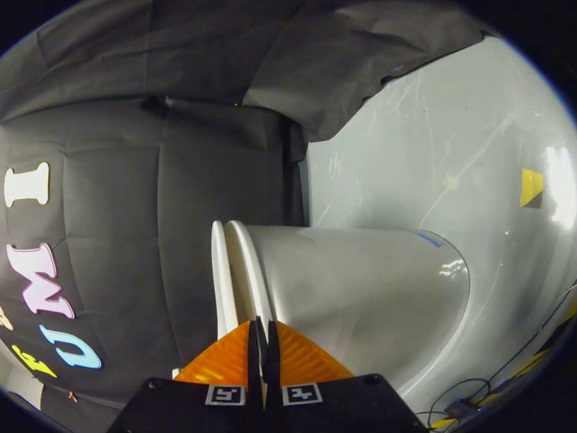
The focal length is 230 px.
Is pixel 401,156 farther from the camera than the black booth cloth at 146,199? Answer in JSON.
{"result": false}

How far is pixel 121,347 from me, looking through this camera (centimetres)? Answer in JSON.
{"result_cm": 60.4}

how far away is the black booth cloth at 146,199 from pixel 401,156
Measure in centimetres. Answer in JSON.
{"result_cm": 67.0}

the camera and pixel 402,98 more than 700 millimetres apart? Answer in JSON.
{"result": false}

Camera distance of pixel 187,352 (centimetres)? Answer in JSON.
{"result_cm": 71.3}

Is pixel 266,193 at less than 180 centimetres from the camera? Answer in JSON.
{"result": true}

